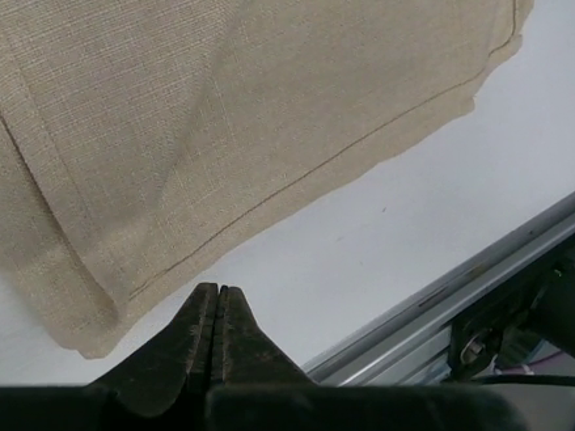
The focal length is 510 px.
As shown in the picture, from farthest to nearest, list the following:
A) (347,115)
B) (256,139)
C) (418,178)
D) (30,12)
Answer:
(418,178), (347,115), (256,139), (30,12)

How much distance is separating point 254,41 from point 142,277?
0.323 feet

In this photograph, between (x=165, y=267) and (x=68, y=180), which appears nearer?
(x=68, y=180)

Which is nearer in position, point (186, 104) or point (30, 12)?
point (30, 12)

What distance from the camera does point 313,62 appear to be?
203 millimetres

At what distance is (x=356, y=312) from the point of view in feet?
0.99

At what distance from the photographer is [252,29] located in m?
0.18

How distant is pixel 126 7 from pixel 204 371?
11.8 cm

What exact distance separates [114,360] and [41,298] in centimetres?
5.0

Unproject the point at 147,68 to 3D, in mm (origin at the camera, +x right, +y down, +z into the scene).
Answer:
(-45, -47, 164)

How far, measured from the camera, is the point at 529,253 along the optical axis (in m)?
0.40

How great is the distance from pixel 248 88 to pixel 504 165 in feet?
0.66

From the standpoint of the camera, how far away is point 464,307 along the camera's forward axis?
37.7cm

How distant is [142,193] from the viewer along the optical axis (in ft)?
0.59

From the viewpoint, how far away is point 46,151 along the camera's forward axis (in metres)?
0.15

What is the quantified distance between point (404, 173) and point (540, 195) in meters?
0.15

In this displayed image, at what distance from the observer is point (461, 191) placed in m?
0.31

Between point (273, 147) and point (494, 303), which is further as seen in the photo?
point (494, 303)

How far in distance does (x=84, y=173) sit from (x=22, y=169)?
19 millimetres

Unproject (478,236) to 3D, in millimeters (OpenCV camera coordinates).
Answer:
(124, 14, 347)

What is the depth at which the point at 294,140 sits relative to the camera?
0.703 ft

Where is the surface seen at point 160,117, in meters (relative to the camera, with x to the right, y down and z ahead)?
(-0.043, -0.034, 0.173)

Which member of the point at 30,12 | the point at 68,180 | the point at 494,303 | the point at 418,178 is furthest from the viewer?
the point at 494,303
